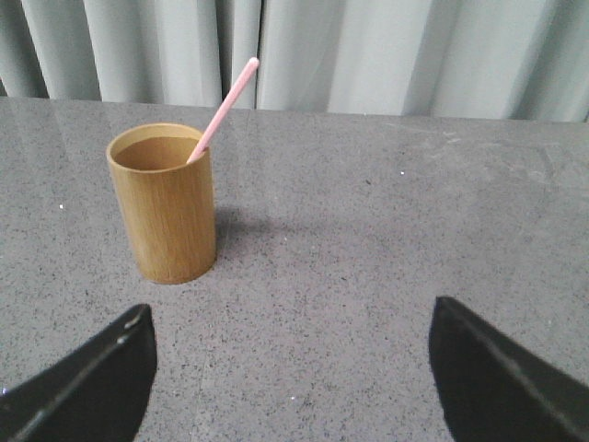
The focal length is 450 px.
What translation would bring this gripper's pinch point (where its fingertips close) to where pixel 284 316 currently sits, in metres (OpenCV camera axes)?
(-0.009, 0.063, 0.289)

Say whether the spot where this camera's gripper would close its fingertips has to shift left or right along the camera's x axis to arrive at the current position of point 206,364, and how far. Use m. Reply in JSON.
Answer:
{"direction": "left", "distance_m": 0.071}

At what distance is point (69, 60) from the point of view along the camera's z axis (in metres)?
0.70

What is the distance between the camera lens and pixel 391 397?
1.148ft

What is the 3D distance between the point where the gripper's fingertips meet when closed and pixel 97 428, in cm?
5.2

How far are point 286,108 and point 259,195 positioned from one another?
0.799ft

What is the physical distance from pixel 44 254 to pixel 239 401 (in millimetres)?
252

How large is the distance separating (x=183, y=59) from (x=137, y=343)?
2.140 ft

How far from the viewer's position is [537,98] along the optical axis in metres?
0.75

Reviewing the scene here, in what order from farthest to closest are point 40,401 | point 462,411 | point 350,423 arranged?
point 350,423
point 462,411
point 40,401

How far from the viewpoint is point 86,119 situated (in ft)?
2.18

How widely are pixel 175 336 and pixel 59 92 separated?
520mm

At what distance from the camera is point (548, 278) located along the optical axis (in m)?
0.46

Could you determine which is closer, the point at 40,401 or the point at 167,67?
the point at 40,401

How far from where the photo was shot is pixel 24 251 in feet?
1.48

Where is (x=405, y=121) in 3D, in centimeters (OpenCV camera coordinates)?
(17.9, -14.0, 71.3)

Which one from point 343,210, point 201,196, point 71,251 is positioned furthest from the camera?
point 343,210

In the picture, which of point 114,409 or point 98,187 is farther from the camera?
point 98,187

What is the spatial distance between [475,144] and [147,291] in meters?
0.50

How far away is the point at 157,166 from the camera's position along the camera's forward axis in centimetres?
42.3

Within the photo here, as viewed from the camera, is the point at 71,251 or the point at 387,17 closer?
the point at 71,251

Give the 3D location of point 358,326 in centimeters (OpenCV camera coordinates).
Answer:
(5.9, 10.2, 40.0)

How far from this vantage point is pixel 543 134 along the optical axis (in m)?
0.70

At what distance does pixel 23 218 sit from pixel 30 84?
1.109 feet

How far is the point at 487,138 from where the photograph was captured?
680 mm

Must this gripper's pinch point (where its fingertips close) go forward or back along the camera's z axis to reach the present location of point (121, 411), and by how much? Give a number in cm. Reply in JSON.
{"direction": "back", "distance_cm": 2.5}

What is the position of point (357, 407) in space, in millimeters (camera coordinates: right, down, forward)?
(50, 148, 342)
